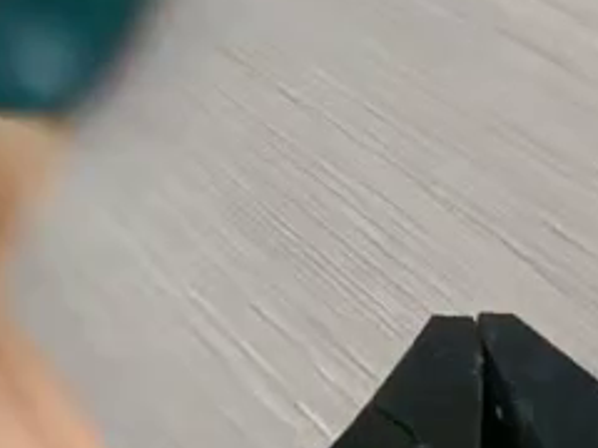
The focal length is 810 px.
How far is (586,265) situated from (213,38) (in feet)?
0.887

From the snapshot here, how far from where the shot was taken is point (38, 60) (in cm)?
58.6

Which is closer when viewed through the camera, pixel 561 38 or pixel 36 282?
pixel 561 38

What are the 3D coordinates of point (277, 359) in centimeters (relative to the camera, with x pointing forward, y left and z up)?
(39.9, 0.9, -6.6)

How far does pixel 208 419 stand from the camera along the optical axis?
1.380 ft

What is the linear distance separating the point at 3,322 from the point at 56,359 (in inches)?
2.63

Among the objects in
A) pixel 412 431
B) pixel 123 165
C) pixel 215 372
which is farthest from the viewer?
pixel 123 165

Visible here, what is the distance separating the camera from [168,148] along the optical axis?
0.488 meters

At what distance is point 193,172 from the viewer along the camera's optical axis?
1.536ft

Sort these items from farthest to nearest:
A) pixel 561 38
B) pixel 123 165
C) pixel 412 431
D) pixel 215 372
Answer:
1. pixel 123 165
2. pixel 215 372
3. pixel 561 38
4. pixel 412 431

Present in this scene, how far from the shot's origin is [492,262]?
13.17 inches

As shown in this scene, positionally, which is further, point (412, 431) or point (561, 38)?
point (561, 38)

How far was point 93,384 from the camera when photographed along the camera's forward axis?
0.487m

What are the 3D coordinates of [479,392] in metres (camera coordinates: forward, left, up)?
(0.080, -0.018, -0.017)

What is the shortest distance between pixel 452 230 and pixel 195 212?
166 mm

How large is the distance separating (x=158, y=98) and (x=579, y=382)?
44.8 centimetres

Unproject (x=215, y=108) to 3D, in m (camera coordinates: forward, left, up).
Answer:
(0.468, 0.046, 0.066)

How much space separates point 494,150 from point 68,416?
0.301 m

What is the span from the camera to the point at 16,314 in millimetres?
553

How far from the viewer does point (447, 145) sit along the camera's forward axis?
0.360 meters

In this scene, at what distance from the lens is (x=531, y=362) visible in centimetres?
8.6

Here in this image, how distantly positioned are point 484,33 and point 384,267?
0.117 m
